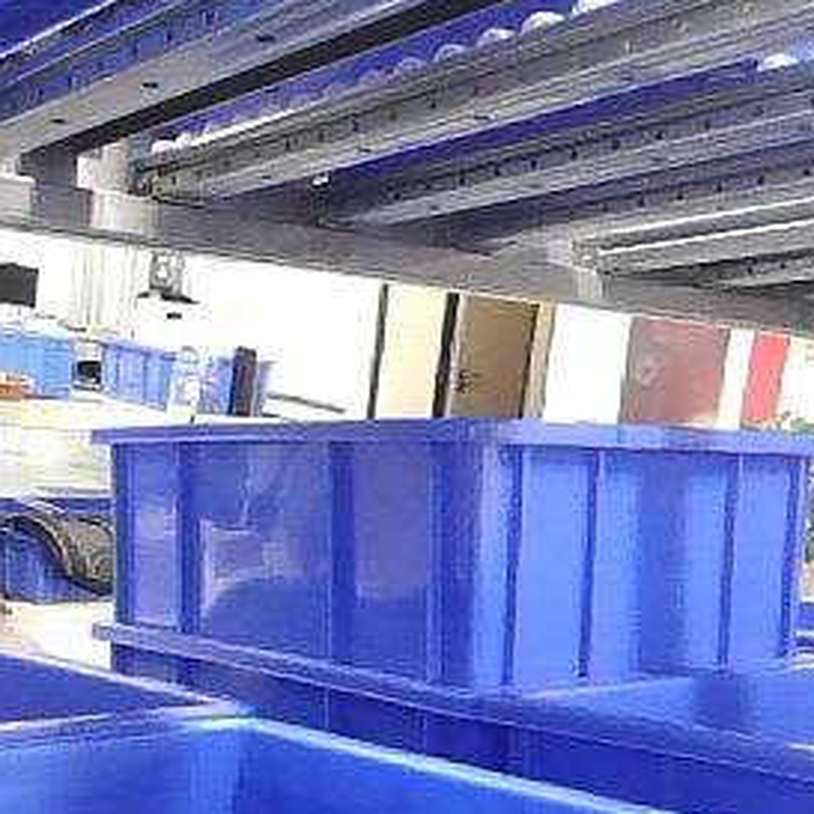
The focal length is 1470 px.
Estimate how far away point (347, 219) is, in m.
1.152
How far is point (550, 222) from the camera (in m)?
1.147
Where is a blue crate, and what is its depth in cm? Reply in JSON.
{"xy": [457, 553], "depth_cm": 82.1}
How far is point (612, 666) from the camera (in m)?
0.890
